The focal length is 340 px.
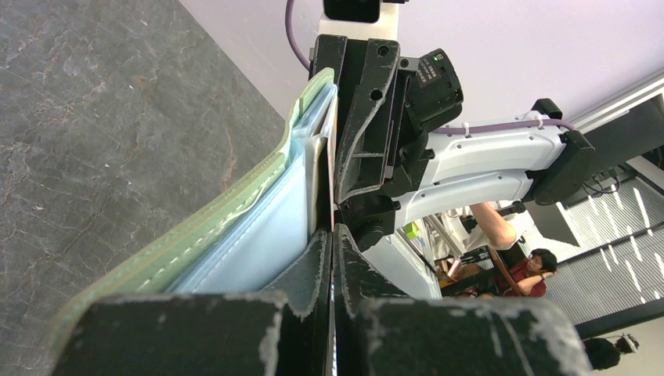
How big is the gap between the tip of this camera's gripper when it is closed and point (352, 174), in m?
0.07

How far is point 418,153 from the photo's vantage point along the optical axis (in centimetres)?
35.9

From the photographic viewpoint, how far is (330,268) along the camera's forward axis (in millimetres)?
97

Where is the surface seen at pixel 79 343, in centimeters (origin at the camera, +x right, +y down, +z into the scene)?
(-2.5, 1.5, 3.2)

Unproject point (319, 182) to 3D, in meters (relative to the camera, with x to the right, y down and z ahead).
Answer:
(-0.007, -0.003, 0.129)

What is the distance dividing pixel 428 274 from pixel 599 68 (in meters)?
0.64

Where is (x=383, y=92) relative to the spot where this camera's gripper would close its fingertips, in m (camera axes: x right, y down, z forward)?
(0.031, -0.079, 0.063)

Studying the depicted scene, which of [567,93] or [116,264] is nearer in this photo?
[116,264]

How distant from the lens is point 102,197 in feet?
0.95

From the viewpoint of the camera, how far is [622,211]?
13.704 feet

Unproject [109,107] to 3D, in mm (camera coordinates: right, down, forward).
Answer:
(-234, -83, 344)

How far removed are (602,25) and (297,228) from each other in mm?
753

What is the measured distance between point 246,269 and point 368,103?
0.475 feet

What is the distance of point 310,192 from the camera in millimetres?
119

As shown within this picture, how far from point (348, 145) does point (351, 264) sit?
10.6 centimetres

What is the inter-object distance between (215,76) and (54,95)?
0.918 feet

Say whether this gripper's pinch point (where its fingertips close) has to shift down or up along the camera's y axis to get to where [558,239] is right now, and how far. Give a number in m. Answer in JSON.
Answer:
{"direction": "down", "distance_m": 0.140}

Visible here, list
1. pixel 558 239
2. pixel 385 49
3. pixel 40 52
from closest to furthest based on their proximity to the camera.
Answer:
pixel 385 49 → pixel 40 52 → pixel 558 239

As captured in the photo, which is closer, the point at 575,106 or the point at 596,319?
the point at 575,106

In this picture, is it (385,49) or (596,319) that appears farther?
(596,319)

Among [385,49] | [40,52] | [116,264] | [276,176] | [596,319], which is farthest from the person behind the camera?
[596,319]

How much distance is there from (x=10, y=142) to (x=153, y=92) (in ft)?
0.59

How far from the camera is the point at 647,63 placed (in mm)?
635

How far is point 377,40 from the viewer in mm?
222

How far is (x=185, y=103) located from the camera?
1.487ft

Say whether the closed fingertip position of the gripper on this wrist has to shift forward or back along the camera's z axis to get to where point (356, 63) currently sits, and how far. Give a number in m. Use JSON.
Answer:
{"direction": "forward", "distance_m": 0.086}

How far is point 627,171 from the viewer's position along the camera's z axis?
4268mm
